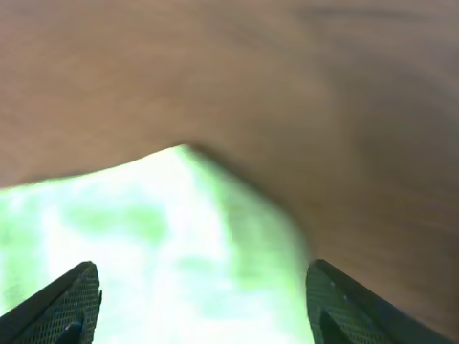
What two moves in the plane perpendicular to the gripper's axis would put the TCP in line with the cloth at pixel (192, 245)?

left 5 millimeters, then down 64 millimeters

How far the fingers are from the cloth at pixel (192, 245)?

roughly 120 millimeters

